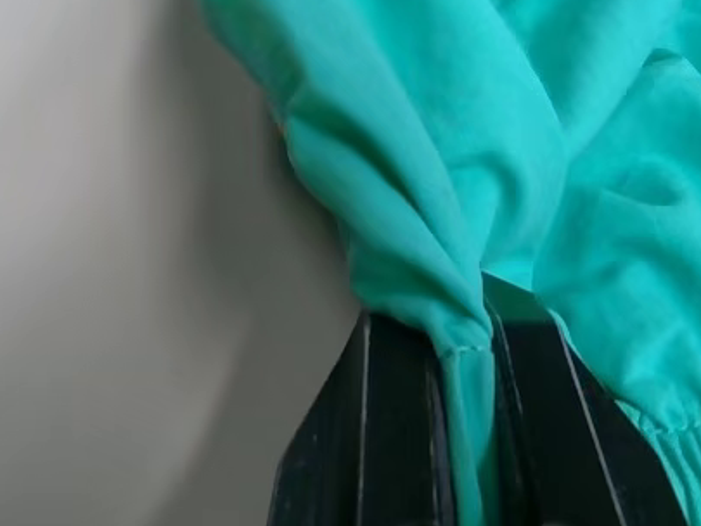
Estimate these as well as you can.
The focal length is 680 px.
- farther from viewpoint the spot at (52, 303) vs the spot at (198, 96): the spot at (198, 96)
- the spot at (151, 28) z-depth: 144 millimeters
- the spot at (144, 99) depth: 136 millimeters
- the spot at (168, 305) depth value: 118 millimeters
- distance camera to the spot at (184, 416): 110 millimeters
- sensor-to-spot at (362, 76) distance: 81 millimeters
- true distance the spot at (168, 305) to the spot at (362, 76): 57 millimeters
- the spot at (52, 303) / the spot at (151, 28) distance: 62 millimeters
